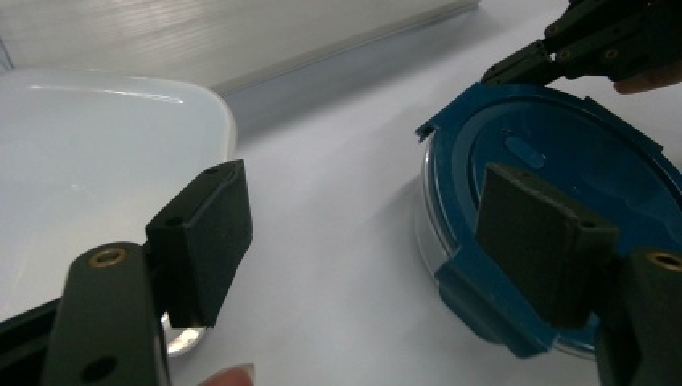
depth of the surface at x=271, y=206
approx. 216 millimeters
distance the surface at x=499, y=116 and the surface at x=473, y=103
approx. 15 millimeters
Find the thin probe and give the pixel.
not found
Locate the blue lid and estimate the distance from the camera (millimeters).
x=563, y=161, 183 millimeters
